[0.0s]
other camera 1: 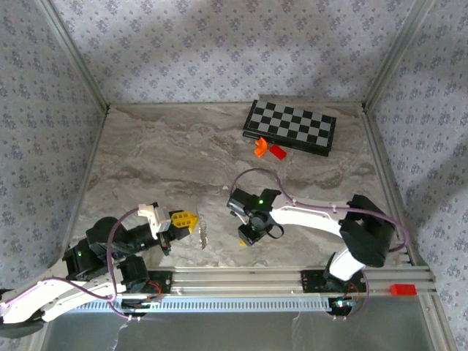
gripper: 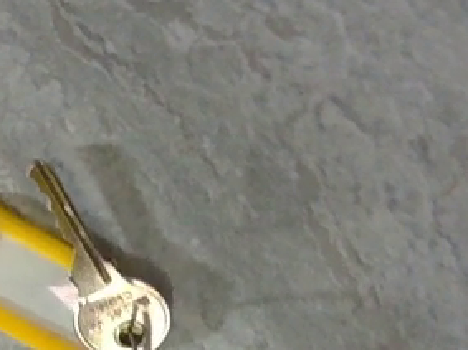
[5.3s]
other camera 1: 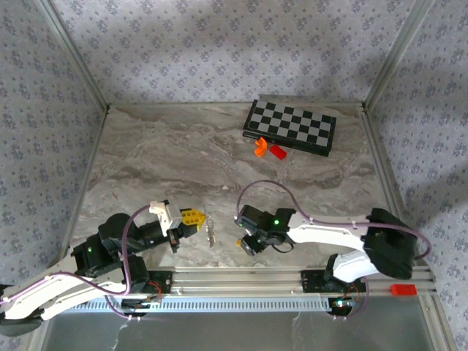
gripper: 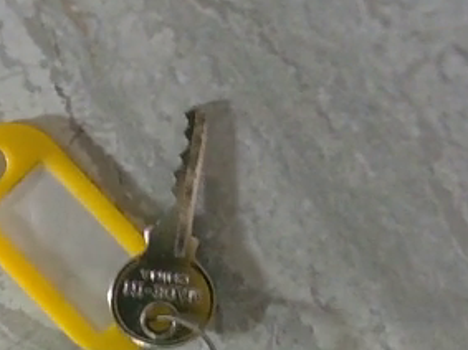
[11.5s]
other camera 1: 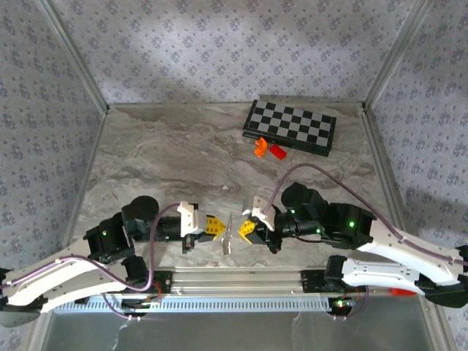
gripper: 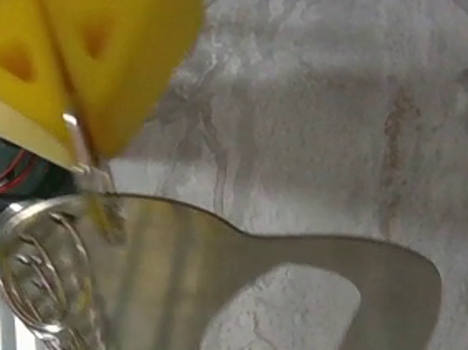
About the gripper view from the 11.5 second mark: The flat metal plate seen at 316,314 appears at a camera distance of 15.4 inches.
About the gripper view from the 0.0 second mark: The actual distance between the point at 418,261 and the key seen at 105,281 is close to 2.2 inches.
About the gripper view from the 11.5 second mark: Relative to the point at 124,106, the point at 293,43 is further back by 16.7 inches.
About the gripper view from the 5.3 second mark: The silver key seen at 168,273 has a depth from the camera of 4.4 inches.
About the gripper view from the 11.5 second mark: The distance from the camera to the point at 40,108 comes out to 3.4 inches.
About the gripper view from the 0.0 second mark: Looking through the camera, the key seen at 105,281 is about 4.6 inches away.
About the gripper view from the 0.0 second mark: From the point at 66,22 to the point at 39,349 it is 2.4 inches.
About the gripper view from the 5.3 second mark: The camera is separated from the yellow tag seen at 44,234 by 4.4 inches.
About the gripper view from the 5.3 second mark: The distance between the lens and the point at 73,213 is 4.4 inches.
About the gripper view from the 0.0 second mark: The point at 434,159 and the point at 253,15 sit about 1.6 inches from each other.
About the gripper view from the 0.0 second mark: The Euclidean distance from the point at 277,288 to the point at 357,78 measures 1.6 inches.
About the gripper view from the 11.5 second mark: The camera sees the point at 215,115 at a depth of 18.8 inches.
